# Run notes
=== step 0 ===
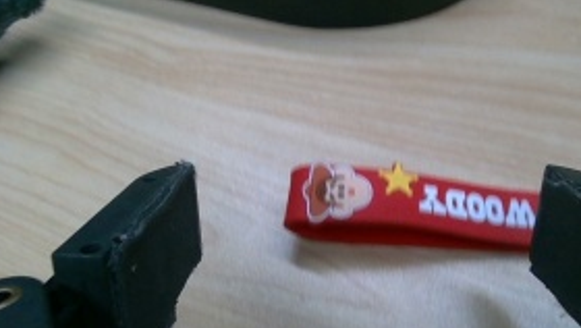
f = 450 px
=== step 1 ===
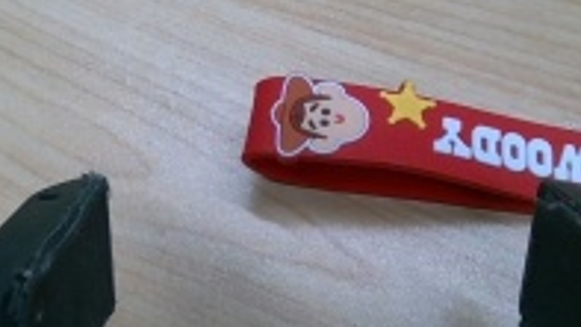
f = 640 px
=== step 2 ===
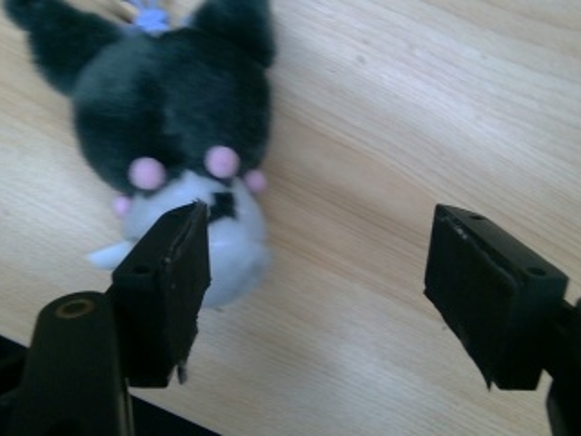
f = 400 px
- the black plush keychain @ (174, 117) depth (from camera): 126mm.
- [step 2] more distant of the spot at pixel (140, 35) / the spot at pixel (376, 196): The spot at pixel (376, 196).
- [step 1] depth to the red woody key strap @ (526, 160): 120mm.
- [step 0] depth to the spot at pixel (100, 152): 153mm.
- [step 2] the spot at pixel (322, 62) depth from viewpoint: 173mm.
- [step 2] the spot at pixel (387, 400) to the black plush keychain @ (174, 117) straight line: 155mm.
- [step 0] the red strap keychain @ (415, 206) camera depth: 112mm.
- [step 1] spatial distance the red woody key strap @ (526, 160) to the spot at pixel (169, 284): 70mm.
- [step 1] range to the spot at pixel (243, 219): 124mm.
